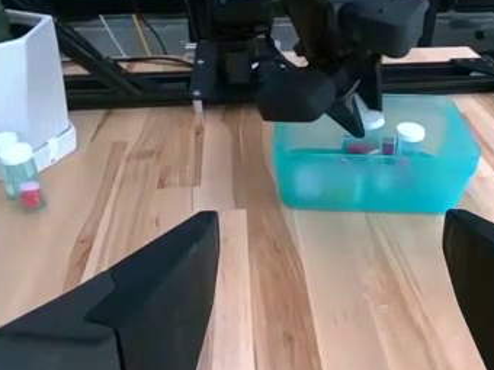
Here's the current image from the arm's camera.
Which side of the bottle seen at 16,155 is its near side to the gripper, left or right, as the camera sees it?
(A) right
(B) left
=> A
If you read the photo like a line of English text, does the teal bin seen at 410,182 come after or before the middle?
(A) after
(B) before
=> A
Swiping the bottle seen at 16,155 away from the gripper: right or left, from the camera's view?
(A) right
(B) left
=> B
